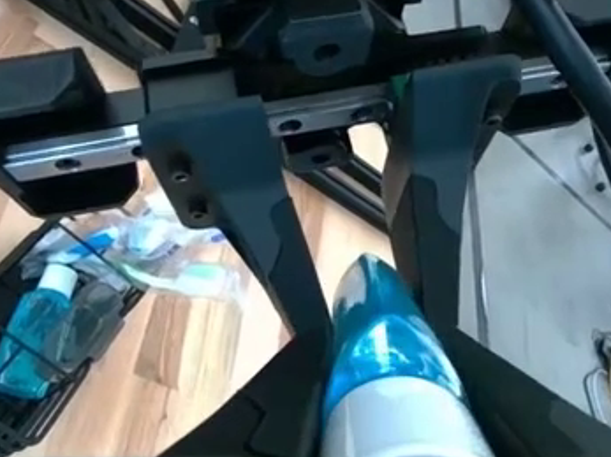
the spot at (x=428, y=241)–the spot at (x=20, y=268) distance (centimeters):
35.1
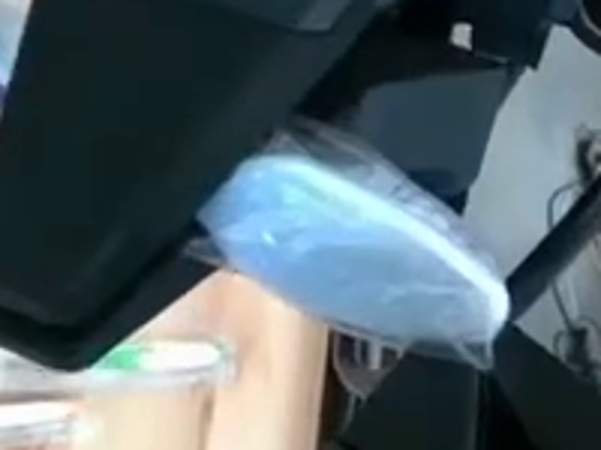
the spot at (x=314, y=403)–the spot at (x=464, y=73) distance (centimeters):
47.1
